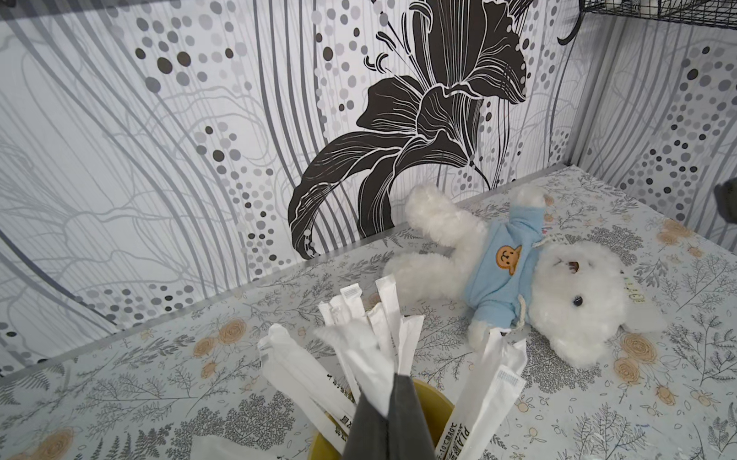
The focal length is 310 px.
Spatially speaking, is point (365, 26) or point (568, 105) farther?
point (568, 105)

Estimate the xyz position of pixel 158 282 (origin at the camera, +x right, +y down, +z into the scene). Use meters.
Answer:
(-0.330, 0.077, 0.509)

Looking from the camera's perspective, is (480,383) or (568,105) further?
(568,105)

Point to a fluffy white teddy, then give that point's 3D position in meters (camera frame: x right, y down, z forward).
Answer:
(556, 301), at (0.224, 0.079, 0.361)

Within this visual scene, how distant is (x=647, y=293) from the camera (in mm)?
443

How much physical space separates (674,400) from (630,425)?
0.220ft

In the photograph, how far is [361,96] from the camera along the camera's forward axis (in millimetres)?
469

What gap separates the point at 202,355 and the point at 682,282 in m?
0.72

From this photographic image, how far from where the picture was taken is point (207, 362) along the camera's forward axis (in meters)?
0.45

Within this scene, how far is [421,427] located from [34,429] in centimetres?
58.2

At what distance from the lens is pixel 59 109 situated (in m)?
0.35

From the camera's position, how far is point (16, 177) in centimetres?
37.2

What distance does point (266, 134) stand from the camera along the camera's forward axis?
450 millimetres

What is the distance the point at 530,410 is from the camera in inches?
14.14

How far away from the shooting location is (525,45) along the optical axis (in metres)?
0.53

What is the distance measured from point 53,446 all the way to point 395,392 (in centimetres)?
53.6

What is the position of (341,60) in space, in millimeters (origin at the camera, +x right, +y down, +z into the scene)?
(-37, -225, 429)

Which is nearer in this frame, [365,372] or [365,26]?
[365,372]
